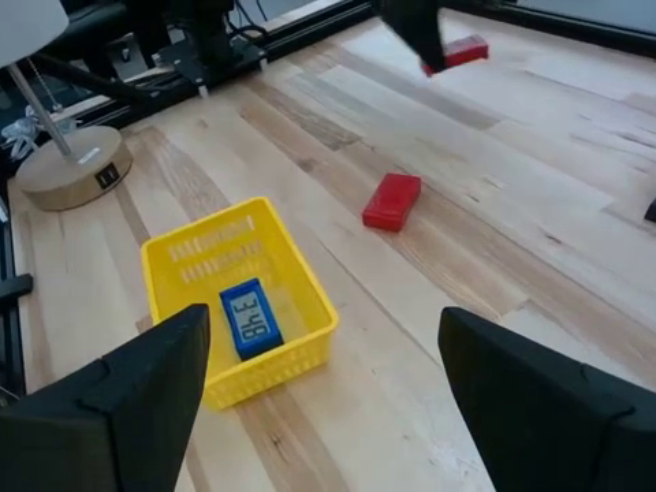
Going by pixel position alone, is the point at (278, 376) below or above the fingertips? Below
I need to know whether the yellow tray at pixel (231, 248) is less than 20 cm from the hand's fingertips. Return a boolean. False
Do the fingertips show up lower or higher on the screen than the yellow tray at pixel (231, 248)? Lower
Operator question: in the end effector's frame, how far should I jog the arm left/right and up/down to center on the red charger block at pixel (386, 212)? 8.0 cm to the right; 5.3 cm down
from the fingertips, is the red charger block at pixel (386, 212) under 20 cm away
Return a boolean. False
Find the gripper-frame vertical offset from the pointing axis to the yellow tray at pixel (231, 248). 8.0 cm down
